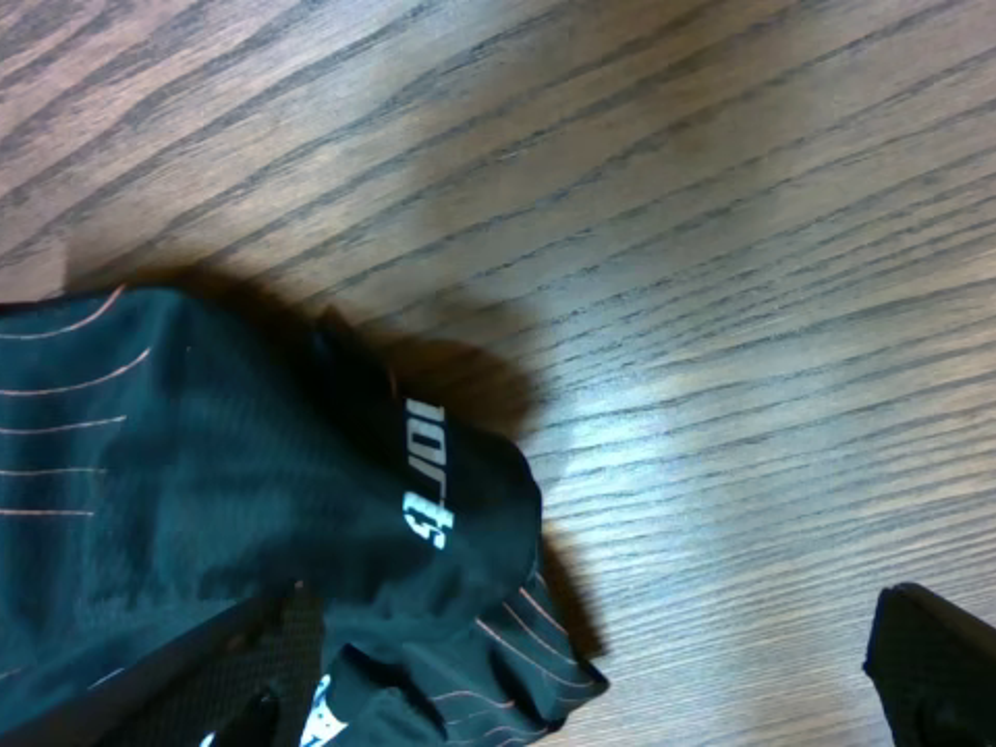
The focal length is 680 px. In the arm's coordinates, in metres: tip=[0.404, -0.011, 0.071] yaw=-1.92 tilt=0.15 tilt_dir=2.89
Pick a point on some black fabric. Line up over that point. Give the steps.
Black fabric: pixel (189, 467)
Going straight down, the gripper lands at: (592, 340)
Offset right in the picture ≈ -0.084 m
Offset up in the picture ≈ -0.012 m
Picture right, in the arm's axes = (cos(yaw), sin(yaw)) = (cos(-1.92), sin(-1.92)) = (-0.342, -0.940)
Picture up, in the arm's axes = (-sin(yaw), cos(yaw)) = (0.940, -0.342)
Move = offset right × picture right + offset up × picture up = -0.084 × (-0.342, -0.940) + (-0.012) × (0.940, -0.342) = (0.017, 0.083) m
Goal = tip + move = (0.404, -0.011) + (0.017, 0.083) = (0.421, 0.072) m
Distance to move = √(0.017² + 0.083²) = 0.085 m
Lined up before the move (within 0.02 m)? 0.085 ≥ 0.02, so no
